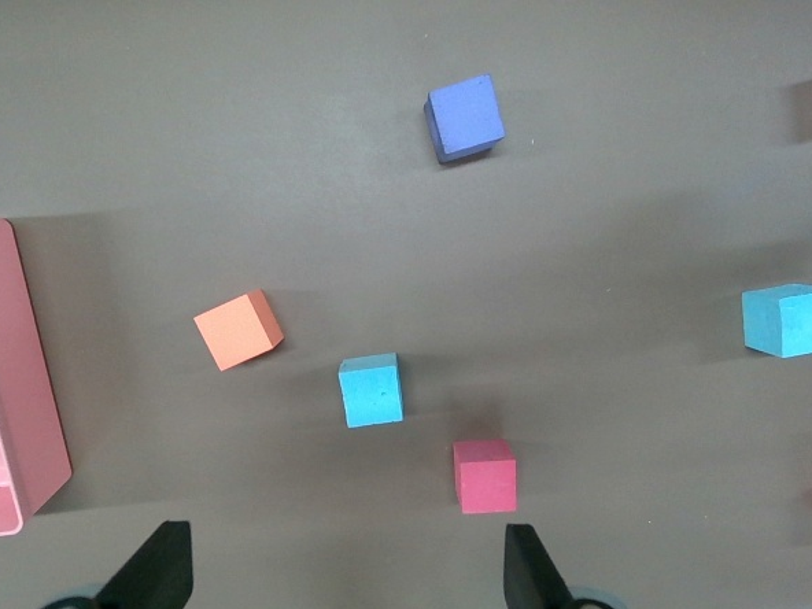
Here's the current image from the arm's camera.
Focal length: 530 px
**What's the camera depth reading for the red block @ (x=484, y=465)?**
approx. 55.5 cm

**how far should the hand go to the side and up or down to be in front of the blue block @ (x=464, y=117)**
8.4 cm to the right / 23.5 cm up

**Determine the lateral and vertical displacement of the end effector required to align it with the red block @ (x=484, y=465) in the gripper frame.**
11.5 cm to the right / 10.8 cm down

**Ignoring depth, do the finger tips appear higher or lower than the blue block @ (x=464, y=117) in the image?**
lower

